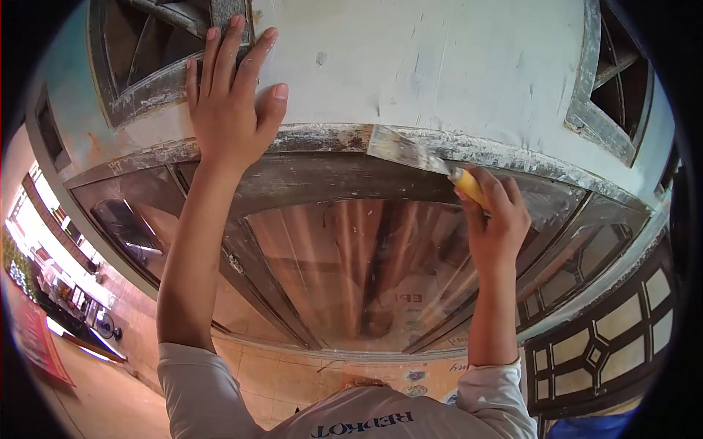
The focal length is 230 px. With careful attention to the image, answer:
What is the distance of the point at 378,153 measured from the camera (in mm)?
183

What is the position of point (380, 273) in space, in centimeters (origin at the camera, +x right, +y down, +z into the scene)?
(18.5, 25.1, 109.3)

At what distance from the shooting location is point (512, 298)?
0.23 meters

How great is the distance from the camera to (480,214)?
21.7 cm

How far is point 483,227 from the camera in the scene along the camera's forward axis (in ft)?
0.71

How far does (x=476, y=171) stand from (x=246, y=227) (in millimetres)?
380

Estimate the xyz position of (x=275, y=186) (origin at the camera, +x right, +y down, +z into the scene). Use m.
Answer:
(-0.094, -0.052, 0.304)

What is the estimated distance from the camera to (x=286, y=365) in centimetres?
167.5

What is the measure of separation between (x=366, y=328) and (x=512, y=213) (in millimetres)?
1718

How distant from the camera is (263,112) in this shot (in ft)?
0.62

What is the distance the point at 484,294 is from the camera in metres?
0.25

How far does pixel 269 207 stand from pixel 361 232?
1.402ft

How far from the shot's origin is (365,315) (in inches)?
61.63

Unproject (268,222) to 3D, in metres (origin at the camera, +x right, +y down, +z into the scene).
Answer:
(-0.242, -0.004, 0.705)

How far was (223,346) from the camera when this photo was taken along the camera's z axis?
1.86 meters
